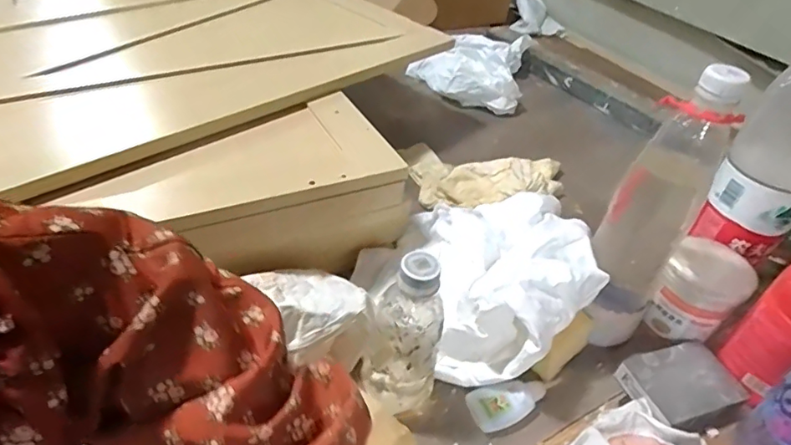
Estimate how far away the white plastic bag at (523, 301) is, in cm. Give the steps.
Edge pixels: (440, 279), (609, 279)
Actual size ≈ 17.2 cm
Size in the image = 609 - 440 = 169 px
Focal length ≈ 520 px
Distance = focal length × actual size / size in the image = 520 × 17.2 / 169 = 52.9 cm
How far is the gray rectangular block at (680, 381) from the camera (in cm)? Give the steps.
Edge pixels: (642, 353), (709, 426)
Actual size ≈ 9.5 cm
Size in the image = √((709 - 642)² + (426 - 353)²) = 99 px
Distance = focal length × actual size / size in the image = 520 × 9.5 / 99 = 49.9 cm
